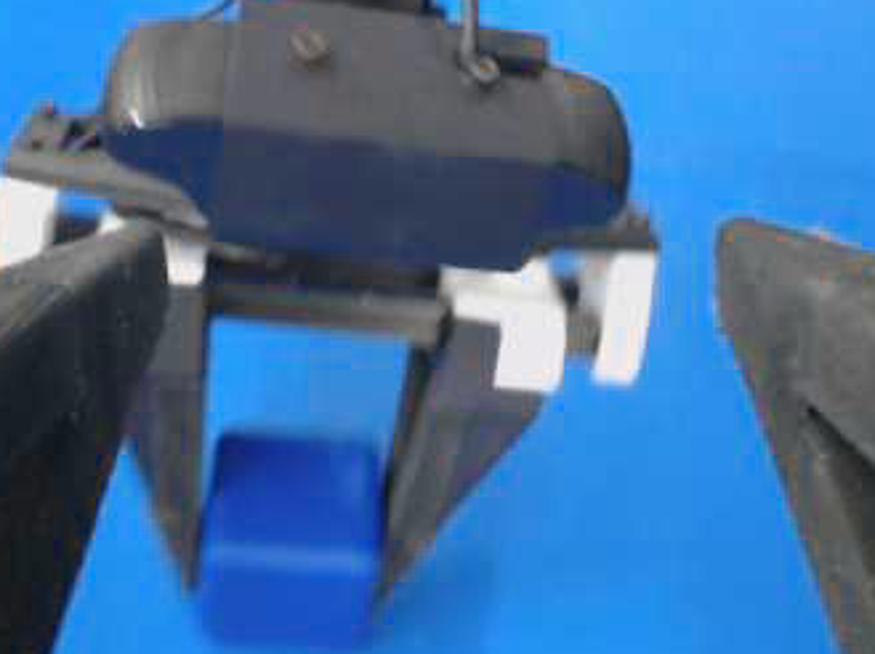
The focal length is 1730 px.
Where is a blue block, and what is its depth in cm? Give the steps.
Location: (293, 527)
Edge pixels: (286, 642), (298, 437)
Size in pixels = √((298 − 286)² + (642 − 437)²) = 205 px
Physical size ≈ 4.8 cm
Depth = focal length × physical size ÷ size in pixels = 1730 × 4.8 ÷ 205 = 40.5 cm
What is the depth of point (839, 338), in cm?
12.4
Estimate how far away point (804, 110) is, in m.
0.62
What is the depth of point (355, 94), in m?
0.27
